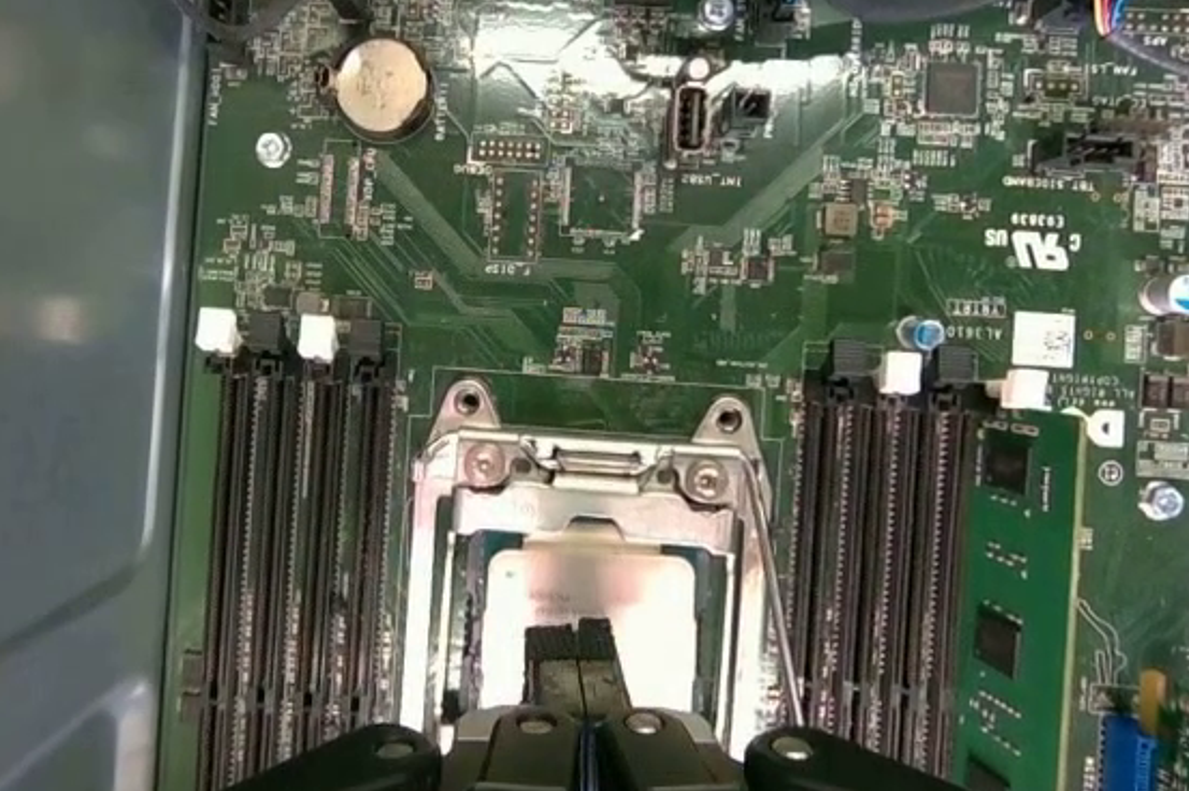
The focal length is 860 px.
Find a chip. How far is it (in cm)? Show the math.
Pixel: (953, 80)
Endpoints: (925, 90), (979, 90)
Apparent span = 979 - 925 = 54 px
Real span ≈ 1.1 cm
Depth = focal length * real span / apparent span = 860 * 1.1 / 54 = 17.5 cm
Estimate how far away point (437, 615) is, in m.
0.181
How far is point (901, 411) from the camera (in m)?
0.176
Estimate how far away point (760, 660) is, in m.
0.179
